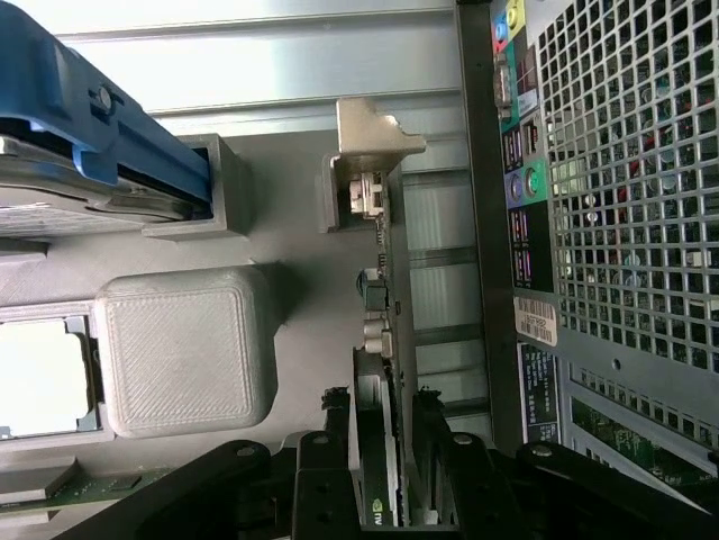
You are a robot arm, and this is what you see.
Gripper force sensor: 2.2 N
Check which of point x=511, y=342 and the grey holder at x=230, y=194 is farther from the camera. -> point x=511, y=342
The barcode sticker at x=540, y=320 vs the point at x=383, y=336, which is nearer the lens? -> point at x=383, y=336
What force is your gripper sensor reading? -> 2.2 N
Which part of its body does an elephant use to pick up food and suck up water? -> An elephant uses its trunk to pick up food and suck up water.
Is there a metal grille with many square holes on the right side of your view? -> Yes, there is a metal grille with square holes on the right.
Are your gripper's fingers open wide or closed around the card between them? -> Closed around the card
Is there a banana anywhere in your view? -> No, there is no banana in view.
